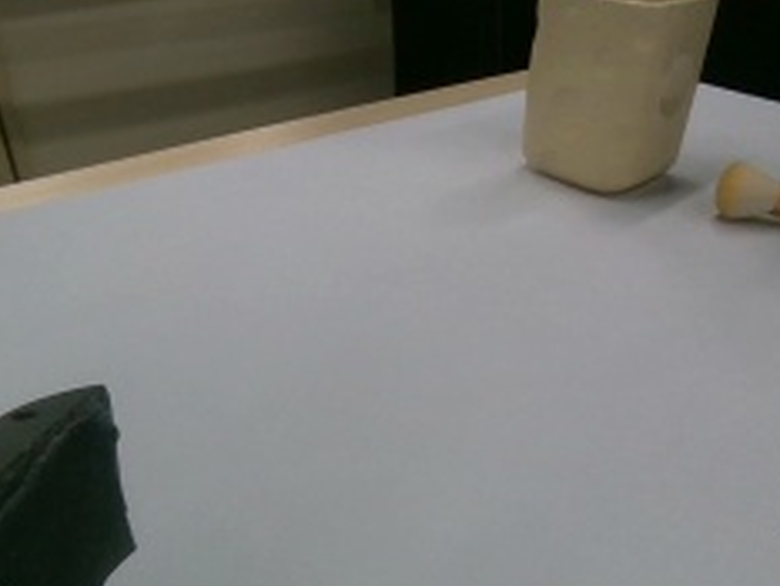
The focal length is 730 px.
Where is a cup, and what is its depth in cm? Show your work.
Location: (624, 38)
Endpoints: (528, 70), (691, 95)
Size in the image = sqrt((691 - 528)^2 + (95 - 70)^2) = 165 px
Physical size: about 9.4 cm
Distance from the camera = focal length * physical size / size in the image = 730 * 9.4 / 165 = 41.6 cm
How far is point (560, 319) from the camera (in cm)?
32.4
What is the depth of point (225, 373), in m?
0.286
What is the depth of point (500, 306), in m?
0.332
